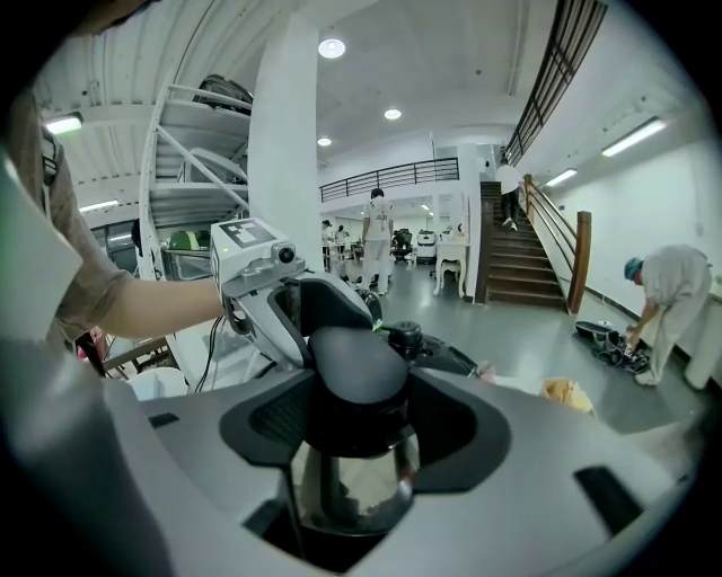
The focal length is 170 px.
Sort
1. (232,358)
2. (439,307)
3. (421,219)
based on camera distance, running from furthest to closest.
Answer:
(421,219)
(439,307)
(232,358)

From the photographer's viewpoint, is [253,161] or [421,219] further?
[421,219]

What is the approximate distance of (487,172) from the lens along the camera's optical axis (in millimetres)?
4740

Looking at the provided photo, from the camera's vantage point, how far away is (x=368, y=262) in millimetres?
2523

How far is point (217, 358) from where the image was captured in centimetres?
67.5

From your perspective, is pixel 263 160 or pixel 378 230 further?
pixel 378 230

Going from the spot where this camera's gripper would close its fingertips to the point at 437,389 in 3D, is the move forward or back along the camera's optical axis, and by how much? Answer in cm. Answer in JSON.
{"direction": "back", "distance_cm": 3.9}

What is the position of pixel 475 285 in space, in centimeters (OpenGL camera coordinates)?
(149.4, -1.9, -195.7)

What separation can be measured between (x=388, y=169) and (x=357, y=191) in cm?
152.5

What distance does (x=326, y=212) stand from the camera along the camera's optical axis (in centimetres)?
718.3

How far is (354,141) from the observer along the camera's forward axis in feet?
17.972

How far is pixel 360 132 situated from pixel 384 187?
90.52 inches

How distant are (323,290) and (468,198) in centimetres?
263.6

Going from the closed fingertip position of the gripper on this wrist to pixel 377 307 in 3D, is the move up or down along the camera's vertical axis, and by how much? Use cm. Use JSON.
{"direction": "down", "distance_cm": 14.5}

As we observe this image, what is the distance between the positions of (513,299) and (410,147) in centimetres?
621.1

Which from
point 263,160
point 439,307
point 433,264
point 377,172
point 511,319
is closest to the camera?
point 263,160

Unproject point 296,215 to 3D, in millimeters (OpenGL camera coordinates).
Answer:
(-273, 292, -671)

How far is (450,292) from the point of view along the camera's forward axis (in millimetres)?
2490

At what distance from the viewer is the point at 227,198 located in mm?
755

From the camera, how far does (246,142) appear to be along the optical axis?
79.2 cm

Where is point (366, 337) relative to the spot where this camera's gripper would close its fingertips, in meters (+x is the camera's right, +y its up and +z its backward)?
(0.012, 0.009, -0.030)

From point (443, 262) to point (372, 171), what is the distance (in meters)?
5.182

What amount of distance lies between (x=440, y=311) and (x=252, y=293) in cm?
211.7

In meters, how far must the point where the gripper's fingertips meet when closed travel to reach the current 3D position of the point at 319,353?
0.024

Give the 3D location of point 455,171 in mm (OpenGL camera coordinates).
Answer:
(3281, 3893, -4791)

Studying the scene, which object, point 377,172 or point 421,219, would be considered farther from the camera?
point 421,219

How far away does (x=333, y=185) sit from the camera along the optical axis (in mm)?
6675
